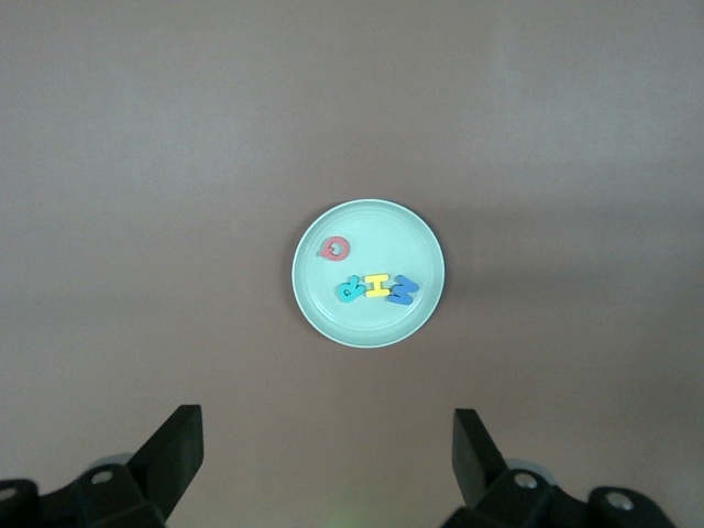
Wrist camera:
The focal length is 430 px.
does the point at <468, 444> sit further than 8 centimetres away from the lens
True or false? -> true
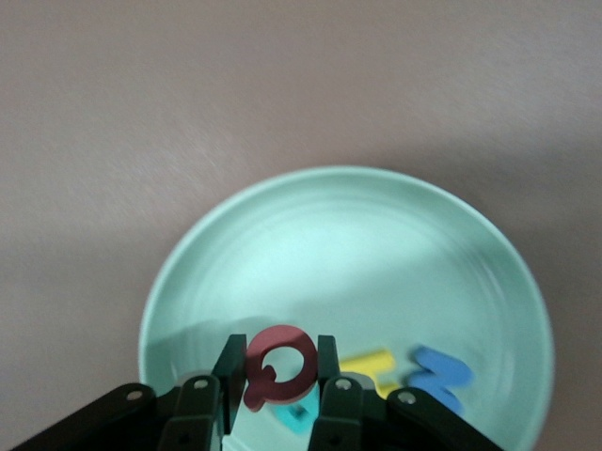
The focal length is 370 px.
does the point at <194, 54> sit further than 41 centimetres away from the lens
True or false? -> false
